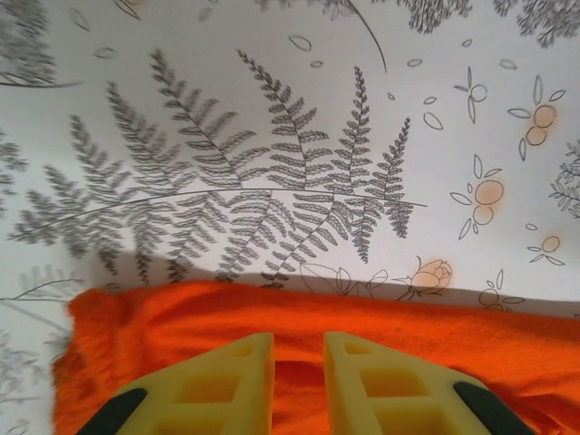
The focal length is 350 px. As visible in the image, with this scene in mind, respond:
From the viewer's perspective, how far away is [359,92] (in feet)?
0.437

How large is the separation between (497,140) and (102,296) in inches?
6.58

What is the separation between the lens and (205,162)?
0.134 m

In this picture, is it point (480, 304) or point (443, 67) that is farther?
point (480, 304)

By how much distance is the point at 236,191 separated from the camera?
0.139 metres

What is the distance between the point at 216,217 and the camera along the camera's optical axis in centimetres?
14.1

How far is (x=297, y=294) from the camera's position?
0.149 m

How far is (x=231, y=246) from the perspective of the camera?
0.145 meters

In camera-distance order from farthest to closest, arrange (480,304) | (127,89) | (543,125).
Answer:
(480,304), (543,125), (127,89)

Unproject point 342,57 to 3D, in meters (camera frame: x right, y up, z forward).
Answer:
(0.018, 0.059, 0.129)

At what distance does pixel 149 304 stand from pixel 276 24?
0.113 meters

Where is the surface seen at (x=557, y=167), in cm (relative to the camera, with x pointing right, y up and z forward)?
(11.4, 2.2, 15.1)

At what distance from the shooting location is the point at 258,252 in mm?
147

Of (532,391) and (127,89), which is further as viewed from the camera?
(532,391)

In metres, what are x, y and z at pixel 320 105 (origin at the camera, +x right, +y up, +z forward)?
(0.010, 0.042, 0.133)

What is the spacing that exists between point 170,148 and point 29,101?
50 mm

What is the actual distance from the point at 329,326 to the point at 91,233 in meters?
0.102

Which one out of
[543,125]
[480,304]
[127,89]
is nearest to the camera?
[127,89]

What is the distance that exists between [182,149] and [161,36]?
0.127ft

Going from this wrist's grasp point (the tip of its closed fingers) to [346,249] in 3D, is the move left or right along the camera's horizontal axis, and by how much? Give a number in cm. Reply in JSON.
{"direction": "right", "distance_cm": 2.1}

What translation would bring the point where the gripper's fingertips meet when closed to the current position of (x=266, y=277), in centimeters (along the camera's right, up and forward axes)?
(-1.3, 0.9, 5.6)

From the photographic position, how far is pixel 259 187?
13.9cm

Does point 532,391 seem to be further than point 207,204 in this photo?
Yes

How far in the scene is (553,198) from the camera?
155mm

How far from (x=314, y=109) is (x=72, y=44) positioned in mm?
86

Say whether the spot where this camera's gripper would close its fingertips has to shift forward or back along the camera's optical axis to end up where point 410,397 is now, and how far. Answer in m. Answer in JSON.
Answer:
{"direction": "back", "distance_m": 0.034}

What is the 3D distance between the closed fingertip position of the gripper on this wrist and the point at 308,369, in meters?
0.067
